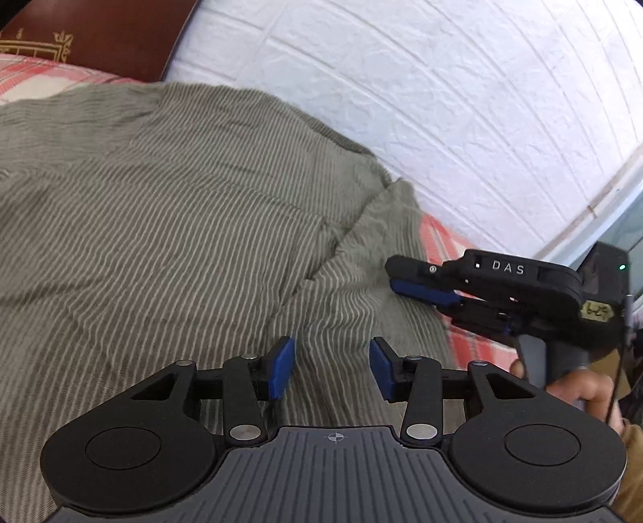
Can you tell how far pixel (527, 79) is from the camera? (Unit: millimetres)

approximately 315 mm

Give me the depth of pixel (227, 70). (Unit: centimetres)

approximately 29.7 cm

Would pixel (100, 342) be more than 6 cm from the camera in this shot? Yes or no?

yes

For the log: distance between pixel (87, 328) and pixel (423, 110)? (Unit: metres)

approximately 0.433 m

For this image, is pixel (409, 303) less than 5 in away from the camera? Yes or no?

no

